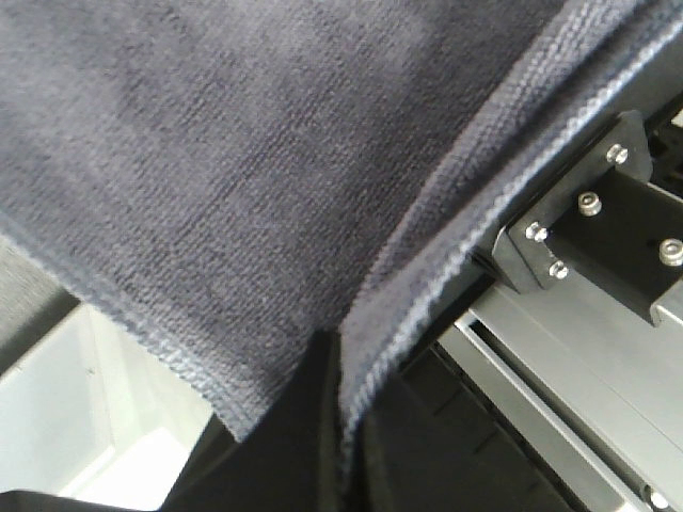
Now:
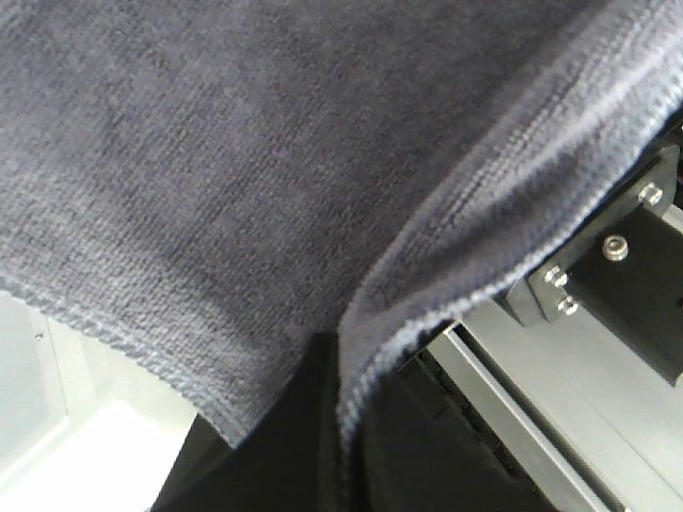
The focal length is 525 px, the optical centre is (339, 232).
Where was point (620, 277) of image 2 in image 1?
[596, 230]
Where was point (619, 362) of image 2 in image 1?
[624, 337]
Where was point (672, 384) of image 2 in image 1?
[651, 322]
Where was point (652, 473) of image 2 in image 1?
[661, 441]
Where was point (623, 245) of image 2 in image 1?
[595, 199]
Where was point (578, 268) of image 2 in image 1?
[559, 227]
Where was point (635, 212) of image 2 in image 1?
[607, 174]
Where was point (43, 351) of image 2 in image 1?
[93, 386]
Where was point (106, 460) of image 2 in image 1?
[147, 488]
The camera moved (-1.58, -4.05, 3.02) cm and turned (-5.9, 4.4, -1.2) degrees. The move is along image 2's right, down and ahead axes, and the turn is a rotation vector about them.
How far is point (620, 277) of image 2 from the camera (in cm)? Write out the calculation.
In image 1: (596, 230)
Lens distortion: small
With the camera's turn undone = (596, 230) rotated by (5.9, -4.4, 1.2) degrees = (549, 182)
Parallax in y = 182 - 277 = -95 px
Pixels from centre = 182 - 232 = -50 px
Depth = (focal length × move down - pixels from centre × move ahead) / parallax = (525 × (-4.05) - (-50) × 3.02) / (-95) = (-2126.25 - (-151)) / (-95) = -1975.25 / (-95) = 20.8 cm
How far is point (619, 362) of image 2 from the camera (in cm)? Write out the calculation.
In image 1: (624, 337)
Lens distortion: small
With the camera's turn undone = (624, 337) rotated by (5.9, -4.4, 1.2) degrees = (568, 284)
Parallax in y = 284 - 362 = -78 px
Pixels from centre = 284 - 232 = 52 px
Depth = (focal length × move down - pixels from centre × move ahead) / parallax = (525 × (-4.05) - 52 × 3.02) / (-78) = (-2126.25 - 157.04) / (-78) = -2283.29 / (-78) = 29.3 cm
